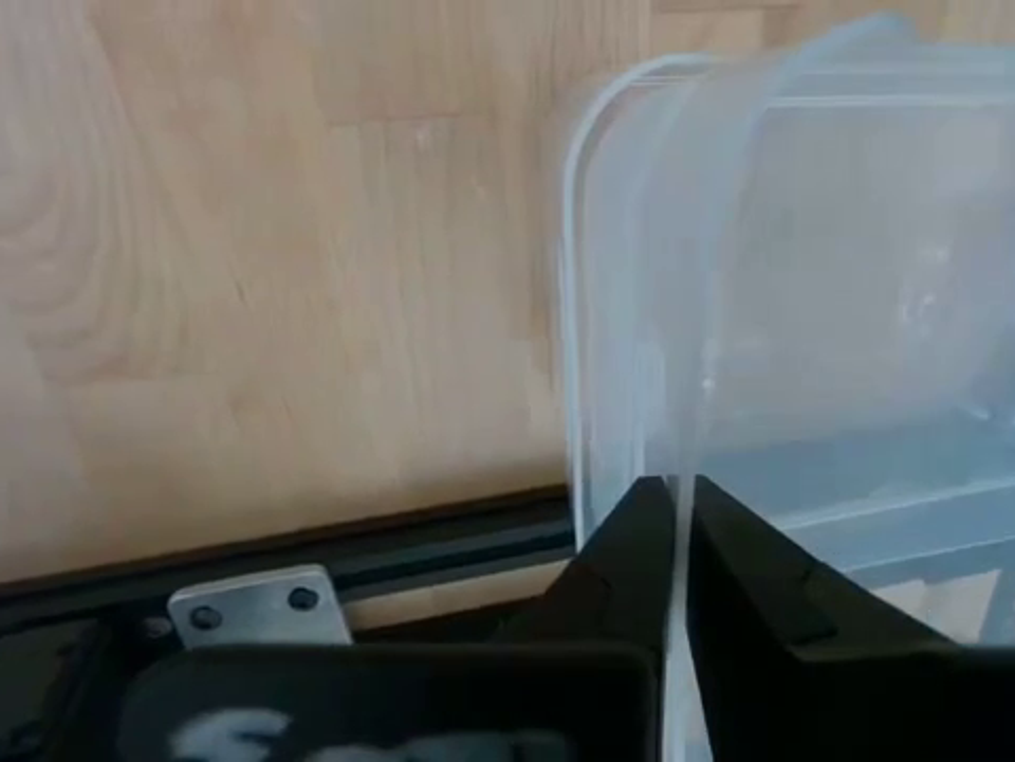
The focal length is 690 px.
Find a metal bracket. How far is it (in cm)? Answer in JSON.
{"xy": [250, 614], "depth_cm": 22.5}
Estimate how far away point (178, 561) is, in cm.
22.5
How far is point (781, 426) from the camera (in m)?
0.251
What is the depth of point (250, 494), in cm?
22.7
